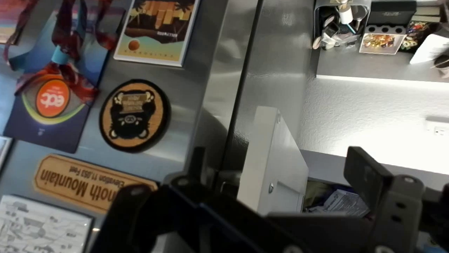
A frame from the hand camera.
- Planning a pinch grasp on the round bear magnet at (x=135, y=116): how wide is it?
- The real-world width of the round bear magnet at (x=135, y=116) is close to 59mm.
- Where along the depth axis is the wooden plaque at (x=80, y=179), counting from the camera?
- The distance between the camera and the wooden plaque at (x=80, y=179) comes out to 200mm.
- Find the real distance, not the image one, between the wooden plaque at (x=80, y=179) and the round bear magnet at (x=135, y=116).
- A straight line from the wooden plaque at (x=80, y=179) to the round bear magnet at (x=135, y=116) would be 64mm long.
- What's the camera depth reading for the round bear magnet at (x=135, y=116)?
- From where the picture was taken, the round bear magnet at (x=135, y=116) is about 204mm away.
